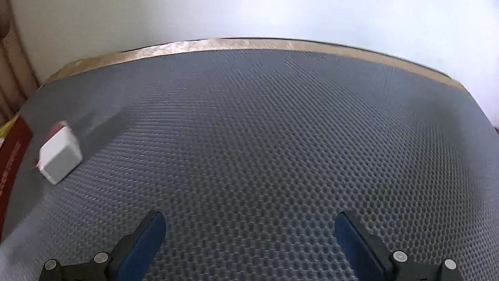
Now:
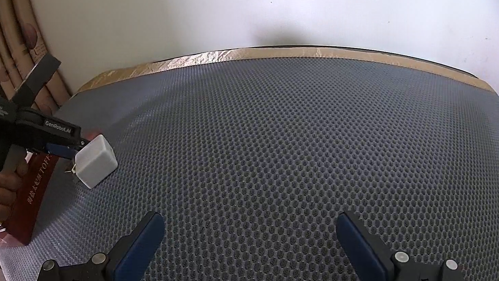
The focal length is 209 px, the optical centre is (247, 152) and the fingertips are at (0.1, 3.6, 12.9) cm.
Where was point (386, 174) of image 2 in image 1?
[371, 168]
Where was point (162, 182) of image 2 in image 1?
[135, 178]
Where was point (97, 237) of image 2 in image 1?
[64, 238]
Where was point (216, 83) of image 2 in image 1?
[187, 74]
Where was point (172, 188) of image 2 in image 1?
[150, 185]
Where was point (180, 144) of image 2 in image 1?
[153, 138]
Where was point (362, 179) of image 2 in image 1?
[348, 174]
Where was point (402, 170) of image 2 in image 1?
[386, 165]
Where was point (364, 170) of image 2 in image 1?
[349, 165]
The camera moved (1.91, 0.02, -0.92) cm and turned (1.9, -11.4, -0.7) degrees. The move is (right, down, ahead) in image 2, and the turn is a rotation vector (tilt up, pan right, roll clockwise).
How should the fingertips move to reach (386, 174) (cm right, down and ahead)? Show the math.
Match in image 1: (371, 168)
Lens distortion: too large to triangulate
Depth by eye ≈ 14.2 cm
Right of the camera ≈ 11.3 cm
Down from the camera ≈ 1.8 cm
From the fingertips = (right, down, depth) − fingertips = (11.3, 1.8, 14.2) − (0.1, 3.6, 12.9) = (11.2, -1.8, 1.3) cm
Between the fingers? no
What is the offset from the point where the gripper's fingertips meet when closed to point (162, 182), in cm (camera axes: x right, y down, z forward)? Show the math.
Match in image 1: (135, 178)
Lens distortion: too large to triangulate
Depth by eye ≈ 18.5 cm
Right of the camera ≈ -8.0 cm
Down from the camera ≈ 2.8 cm
From the fingertips = (right, down, depth) − fingertips = (-8.0, 2.8, 18.5) − (0.1, 3.6, 12.9) = (-8.1, -0.8, 5.6) cm
Between the fingers? no
